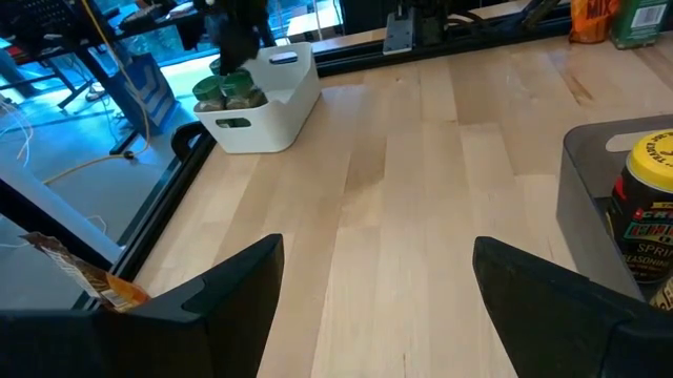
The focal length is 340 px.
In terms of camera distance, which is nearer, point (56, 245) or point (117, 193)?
point (56, 245)

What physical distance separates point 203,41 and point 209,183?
2.830 m

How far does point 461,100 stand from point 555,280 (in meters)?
0.448

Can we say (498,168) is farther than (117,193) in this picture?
No

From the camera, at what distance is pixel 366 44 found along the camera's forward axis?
65.0 centimetres

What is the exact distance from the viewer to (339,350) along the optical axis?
0.282m

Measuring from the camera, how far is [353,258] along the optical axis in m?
0.340

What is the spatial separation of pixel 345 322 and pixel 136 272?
27.2 centimetres

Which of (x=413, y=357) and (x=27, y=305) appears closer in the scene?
(x=413, y=357)

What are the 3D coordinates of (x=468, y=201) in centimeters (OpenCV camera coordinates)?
(13.4, 0.9, 35.4)

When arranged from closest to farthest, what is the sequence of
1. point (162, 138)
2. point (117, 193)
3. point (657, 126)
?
point (657, 126) → point (117, 193) → point (162, 138)

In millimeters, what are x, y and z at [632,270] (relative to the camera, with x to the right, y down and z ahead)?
(219, 58, 252)

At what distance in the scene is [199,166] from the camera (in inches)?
20.81

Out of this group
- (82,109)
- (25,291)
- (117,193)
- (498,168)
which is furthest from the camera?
(82,109)

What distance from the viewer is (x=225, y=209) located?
1.458 ft

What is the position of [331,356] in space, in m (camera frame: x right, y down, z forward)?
(-0.007, 0.135, 0.280)

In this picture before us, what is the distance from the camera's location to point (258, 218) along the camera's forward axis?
41.6cm

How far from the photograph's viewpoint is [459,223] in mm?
339

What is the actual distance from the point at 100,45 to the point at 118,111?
1.364 m

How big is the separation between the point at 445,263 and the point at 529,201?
4.30 inches

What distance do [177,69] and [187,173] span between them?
3356 mm

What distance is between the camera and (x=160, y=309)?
60 millimetres

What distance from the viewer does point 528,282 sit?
0.256 feet
